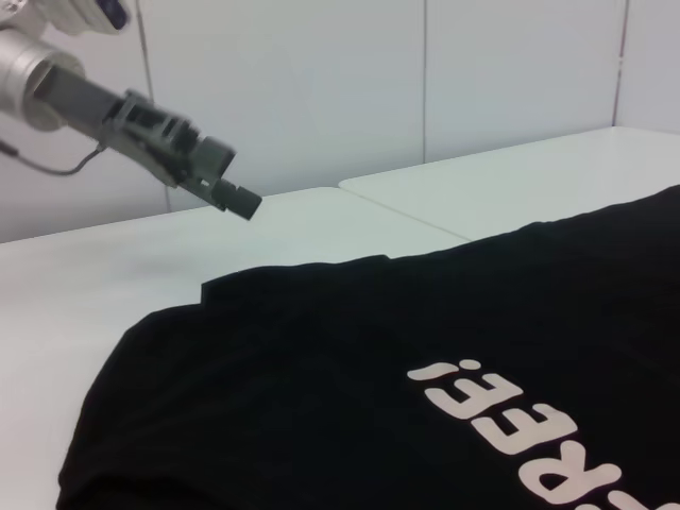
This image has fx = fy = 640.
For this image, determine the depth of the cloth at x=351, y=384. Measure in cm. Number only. 41.5
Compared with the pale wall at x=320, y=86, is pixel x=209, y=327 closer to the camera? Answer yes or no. yes
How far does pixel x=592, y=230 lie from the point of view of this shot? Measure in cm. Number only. 67.1
